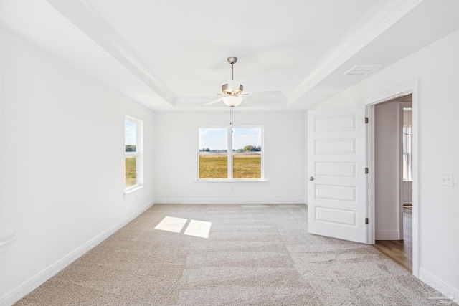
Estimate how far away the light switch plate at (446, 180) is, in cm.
213.9
